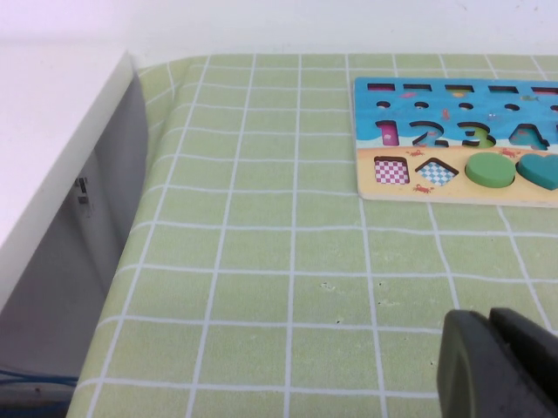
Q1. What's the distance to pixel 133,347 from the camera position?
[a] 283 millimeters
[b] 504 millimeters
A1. [a]

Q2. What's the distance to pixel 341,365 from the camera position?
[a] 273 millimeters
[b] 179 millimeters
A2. [a]

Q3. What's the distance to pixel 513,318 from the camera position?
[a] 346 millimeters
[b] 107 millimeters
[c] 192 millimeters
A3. [b]

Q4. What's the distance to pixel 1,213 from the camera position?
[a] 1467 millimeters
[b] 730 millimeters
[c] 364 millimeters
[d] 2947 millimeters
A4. [c]

